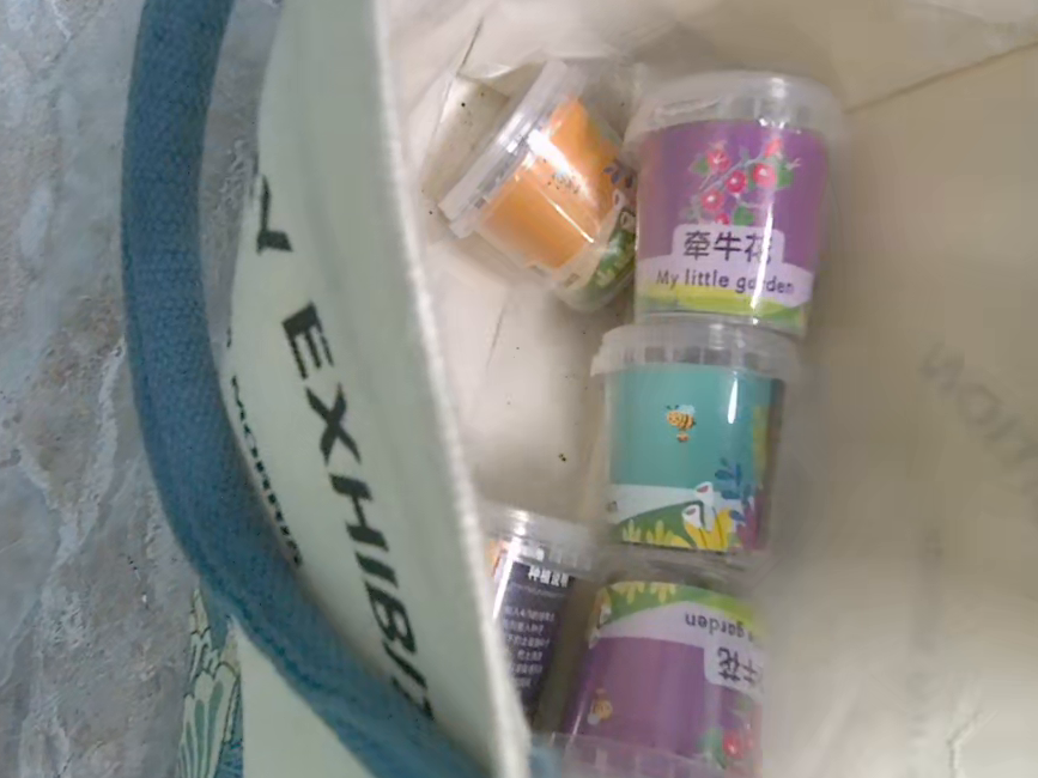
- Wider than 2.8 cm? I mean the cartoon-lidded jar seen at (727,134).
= Yes
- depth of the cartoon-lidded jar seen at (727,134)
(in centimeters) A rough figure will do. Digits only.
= 25
